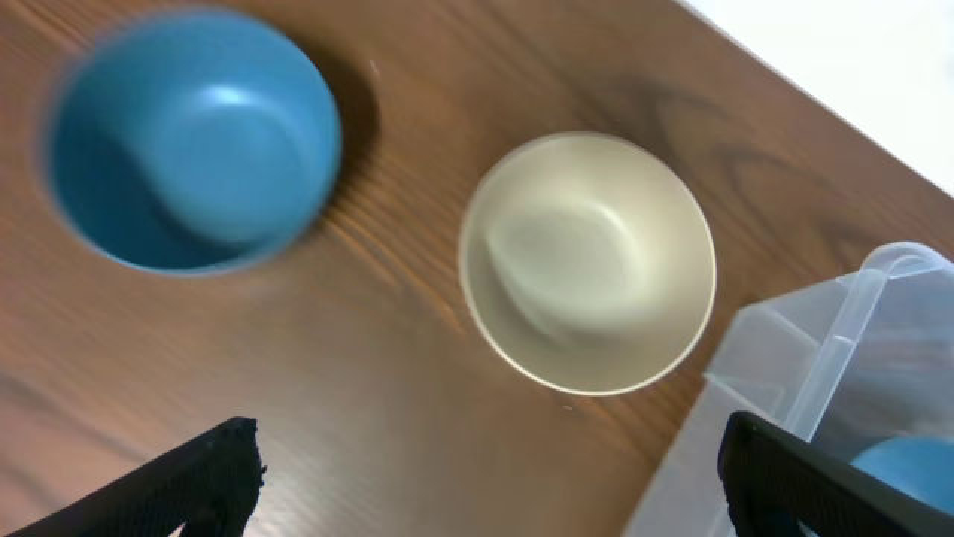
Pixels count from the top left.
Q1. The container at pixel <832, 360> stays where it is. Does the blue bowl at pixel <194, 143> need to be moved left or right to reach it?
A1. right

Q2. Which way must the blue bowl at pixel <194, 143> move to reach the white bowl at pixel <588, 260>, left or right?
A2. right

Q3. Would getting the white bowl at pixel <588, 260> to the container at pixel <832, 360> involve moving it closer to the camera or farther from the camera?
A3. closer

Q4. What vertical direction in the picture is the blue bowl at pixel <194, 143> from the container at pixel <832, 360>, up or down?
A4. up

